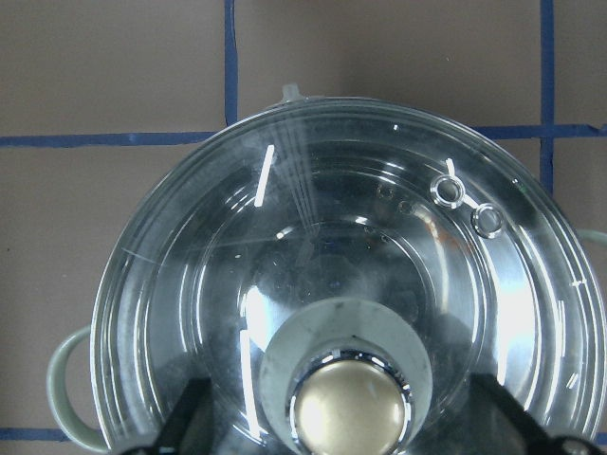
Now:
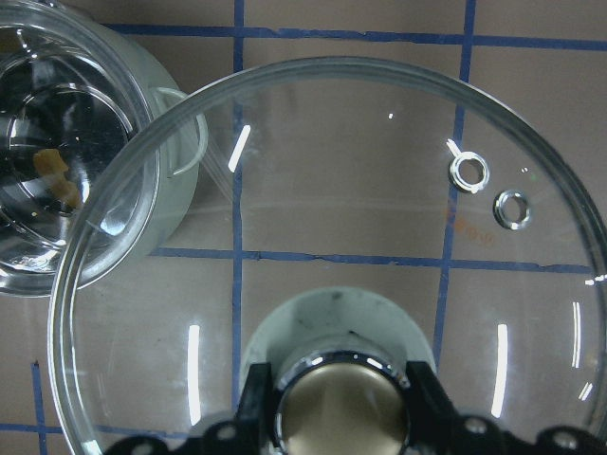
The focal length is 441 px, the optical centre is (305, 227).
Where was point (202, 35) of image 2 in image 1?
[495, 137]
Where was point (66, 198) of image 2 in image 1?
hidden
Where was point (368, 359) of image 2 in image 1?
moved
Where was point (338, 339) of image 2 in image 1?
moved
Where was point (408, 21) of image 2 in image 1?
out of view
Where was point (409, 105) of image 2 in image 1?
out of view
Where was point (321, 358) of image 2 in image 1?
moved
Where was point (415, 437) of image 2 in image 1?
on the gripper
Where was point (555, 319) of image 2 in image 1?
out of view
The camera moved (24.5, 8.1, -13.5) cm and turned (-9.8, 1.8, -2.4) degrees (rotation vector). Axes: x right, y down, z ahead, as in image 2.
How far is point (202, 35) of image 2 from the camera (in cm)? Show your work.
In image 1: (495, 137)
Lens distortion: small
With the camera's turn undone = (495, 137) rotated by (9.8, -1.8, 2.4) degrees = (493, 65)
Disparity in x = 493 - 202 = 291 px
Pixels from centre = 493 - 305 = 188 px
Depth = (focal length × move right - pixels from centre × move ahead) / disparity = (441 × 24.5 - 188 × (-13.5)) / 291 = (10804.5 - (-2538)) / 291 = 13342.5 / 291 = 45.9 cm
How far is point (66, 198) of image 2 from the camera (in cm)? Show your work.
In image 1: hidden, so can't triangulate
Estimated depth ≈ 45.7 cm
